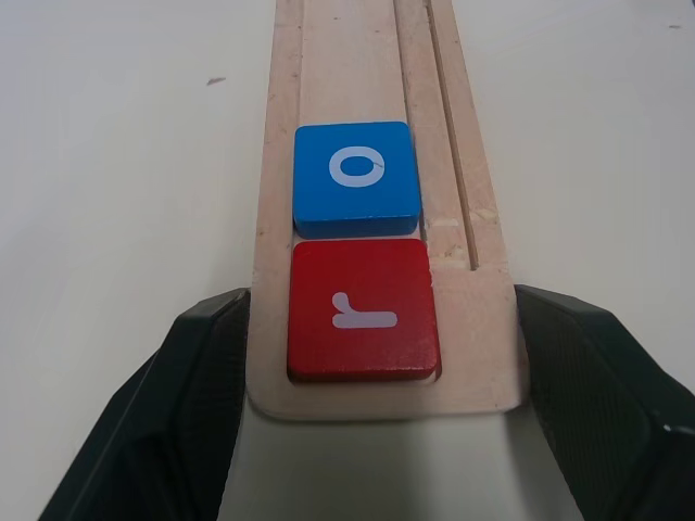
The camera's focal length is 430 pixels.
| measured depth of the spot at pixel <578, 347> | 7.5 centimetres |
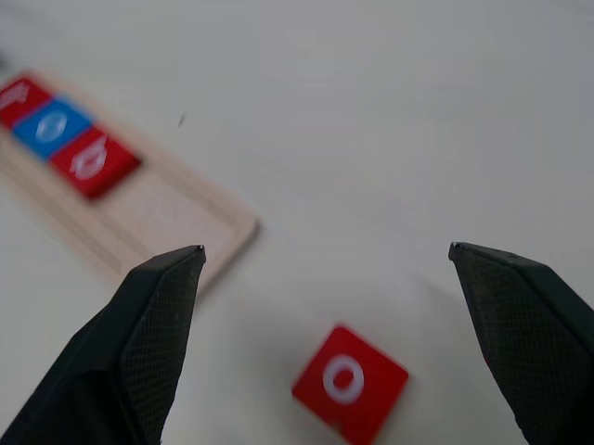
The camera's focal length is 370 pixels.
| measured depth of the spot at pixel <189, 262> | 9.3 centimetres |
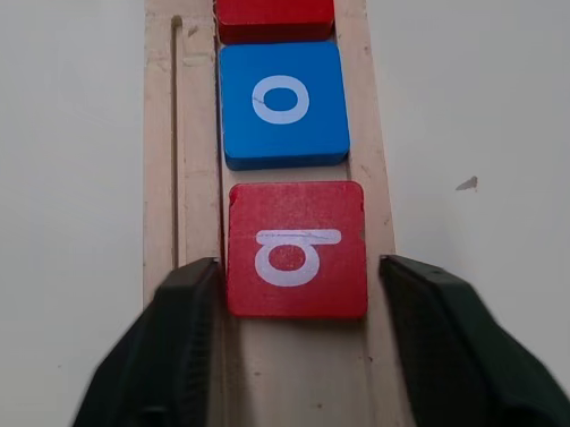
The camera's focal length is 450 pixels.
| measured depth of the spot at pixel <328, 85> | 10.8 centimetres |
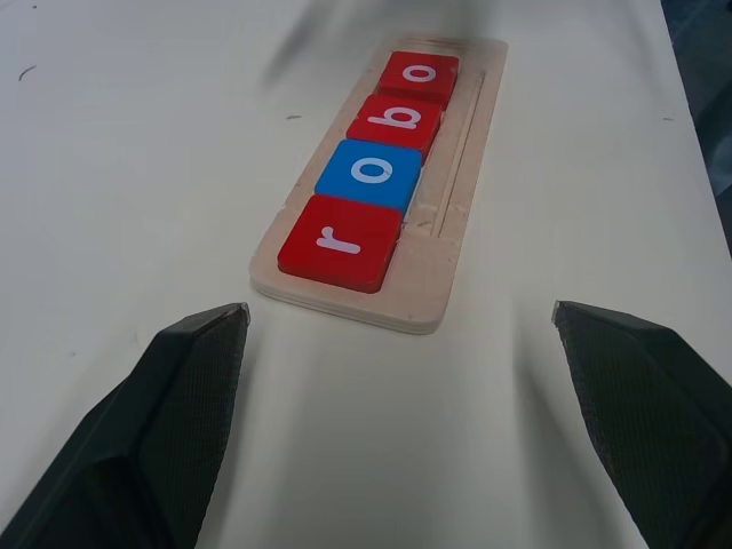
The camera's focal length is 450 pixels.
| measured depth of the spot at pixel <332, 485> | 10.5 centimetres |
